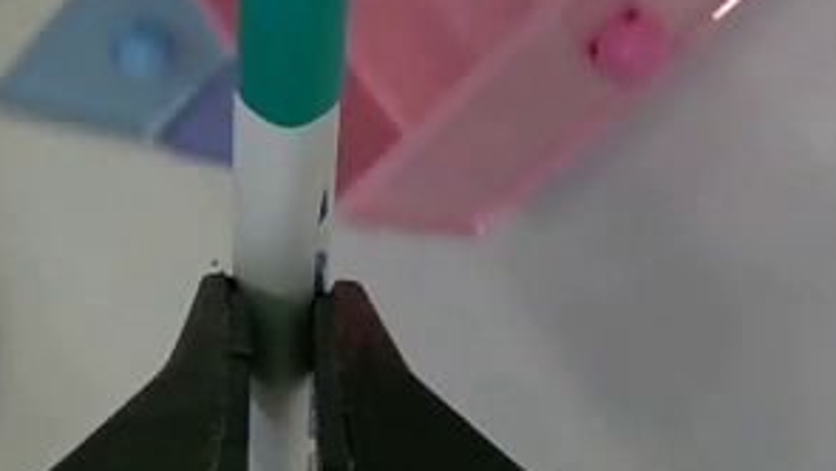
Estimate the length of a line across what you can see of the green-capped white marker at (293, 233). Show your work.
True span ~ 1.1 cm
Endpoints: (236, 232), (327, 235)
Span in pixels = sqrt((327 - 236)**2 + (235 - 232)**2) = 91 px
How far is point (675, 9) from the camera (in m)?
0.279
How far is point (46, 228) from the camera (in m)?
0.548
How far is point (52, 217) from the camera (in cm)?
54.6
